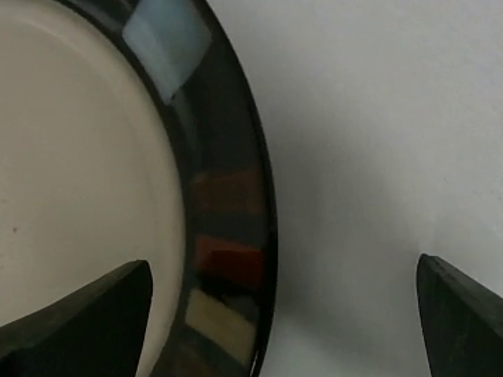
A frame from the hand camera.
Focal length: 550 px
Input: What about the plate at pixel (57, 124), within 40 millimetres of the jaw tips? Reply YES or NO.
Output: NO
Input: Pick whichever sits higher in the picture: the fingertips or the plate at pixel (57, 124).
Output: the plate at pixel (57, 124)
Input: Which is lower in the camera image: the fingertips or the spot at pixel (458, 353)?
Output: the spot at pixel (458, 353)
